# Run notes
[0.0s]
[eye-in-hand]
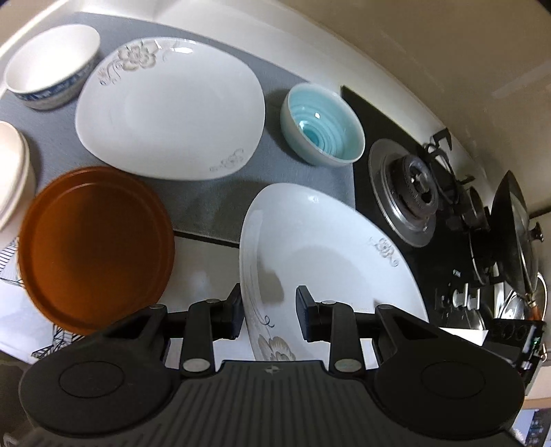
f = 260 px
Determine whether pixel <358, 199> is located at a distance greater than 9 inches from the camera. Yes
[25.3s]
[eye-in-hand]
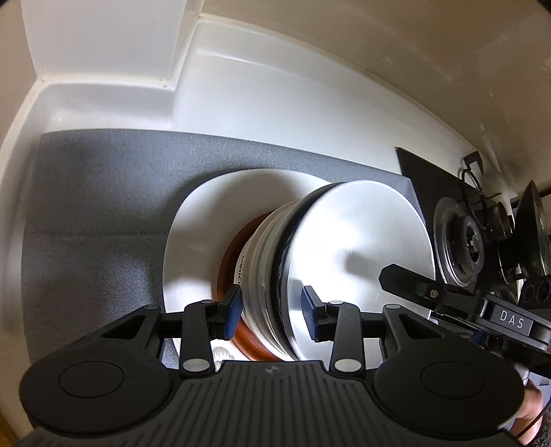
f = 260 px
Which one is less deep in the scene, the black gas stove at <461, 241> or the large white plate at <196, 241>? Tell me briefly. the large white plate
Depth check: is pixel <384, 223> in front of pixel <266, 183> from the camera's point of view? Yes
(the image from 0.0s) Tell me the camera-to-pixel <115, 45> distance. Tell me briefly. Estimated at 8.7 inches.
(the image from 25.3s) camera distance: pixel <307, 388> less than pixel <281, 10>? Yes
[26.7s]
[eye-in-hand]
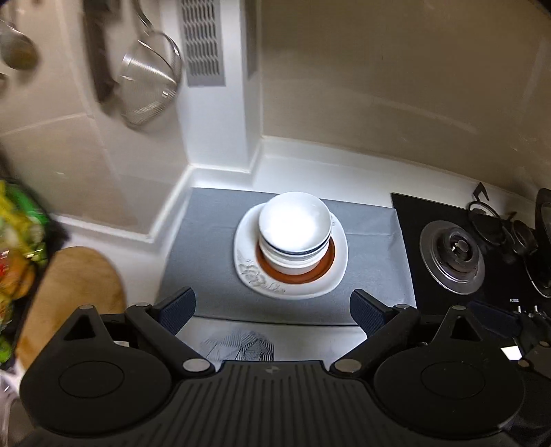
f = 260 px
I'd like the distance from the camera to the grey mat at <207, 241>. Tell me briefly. Estimated at 20.5 inches.
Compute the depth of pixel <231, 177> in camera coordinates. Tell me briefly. Somewhere near 23.8 inches.
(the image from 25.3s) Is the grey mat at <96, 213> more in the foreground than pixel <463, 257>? Yes
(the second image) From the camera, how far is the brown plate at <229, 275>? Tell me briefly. I'd estimate 8.0 inches.
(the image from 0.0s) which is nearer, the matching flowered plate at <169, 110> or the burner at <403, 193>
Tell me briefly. The matching flowered plate, it seems.
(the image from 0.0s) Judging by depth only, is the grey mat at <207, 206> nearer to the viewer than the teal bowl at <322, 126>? Yes
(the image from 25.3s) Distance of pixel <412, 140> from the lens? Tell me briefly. It's 17.2 inches away.
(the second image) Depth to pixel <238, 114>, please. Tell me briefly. Somewhere near 11.0 inches.
